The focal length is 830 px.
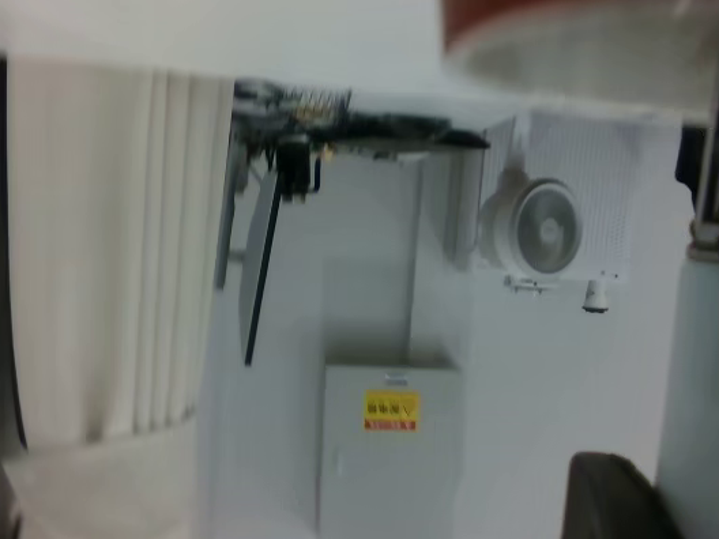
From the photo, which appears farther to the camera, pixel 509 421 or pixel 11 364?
pixel 509 421

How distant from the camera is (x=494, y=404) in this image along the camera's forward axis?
217.9 centimetres

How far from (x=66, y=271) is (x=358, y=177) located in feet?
4.989

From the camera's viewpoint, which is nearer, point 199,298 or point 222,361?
point 199,298

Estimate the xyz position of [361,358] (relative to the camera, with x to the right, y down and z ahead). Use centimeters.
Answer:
(0.5, 23.4, 216.2)

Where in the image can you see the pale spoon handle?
[715, 389]

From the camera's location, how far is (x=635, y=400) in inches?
86.30

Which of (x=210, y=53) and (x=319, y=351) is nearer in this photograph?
(x=210, y=53)

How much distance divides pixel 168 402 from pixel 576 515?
60.8 centimetres

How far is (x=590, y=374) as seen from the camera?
217.8 centimetres

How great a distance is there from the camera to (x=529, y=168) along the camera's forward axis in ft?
6.558

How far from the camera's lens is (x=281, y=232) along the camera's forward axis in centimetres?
212.2

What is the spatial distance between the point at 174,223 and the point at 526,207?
1.232m

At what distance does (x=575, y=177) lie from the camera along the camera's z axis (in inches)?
79.11

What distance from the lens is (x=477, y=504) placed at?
2.202 meters

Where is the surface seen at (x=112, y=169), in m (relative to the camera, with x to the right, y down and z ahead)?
(-0.185, -0.075, 0.619)

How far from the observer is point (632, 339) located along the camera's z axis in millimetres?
2170

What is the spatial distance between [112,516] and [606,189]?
1.618 meters
